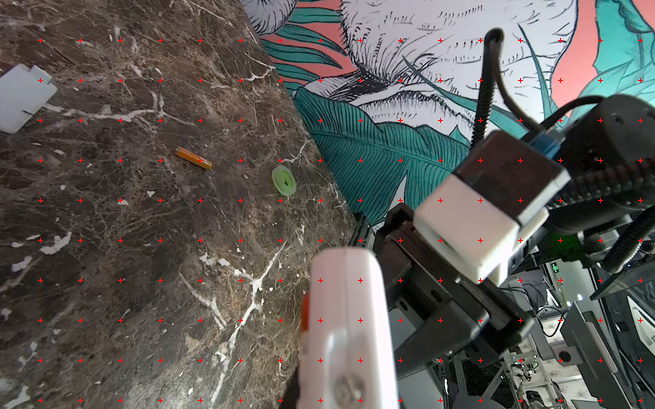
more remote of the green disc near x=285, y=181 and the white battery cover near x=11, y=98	the green disc
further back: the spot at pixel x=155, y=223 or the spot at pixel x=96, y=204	the spot at pixel x=155, y=223
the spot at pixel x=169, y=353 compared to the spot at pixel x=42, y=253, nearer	the spot at pixel x=42, y=253
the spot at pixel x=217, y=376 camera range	10.4 inches
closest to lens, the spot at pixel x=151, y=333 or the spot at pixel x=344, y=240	the spot at pixel x=151, y=333
